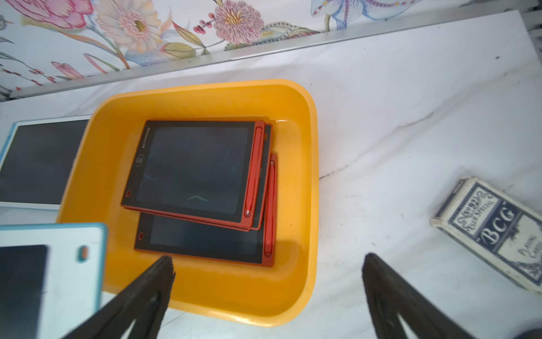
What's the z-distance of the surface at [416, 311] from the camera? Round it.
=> ~7 cm
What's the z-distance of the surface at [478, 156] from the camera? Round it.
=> ~23 cm
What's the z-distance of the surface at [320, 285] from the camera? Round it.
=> ~23 cm
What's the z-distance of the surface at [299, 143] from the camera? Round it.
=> ~28 cm
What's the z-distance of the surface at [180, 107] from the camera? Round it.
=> ~30 cm
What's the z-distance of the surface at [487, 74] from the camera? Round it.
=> ~25 cm
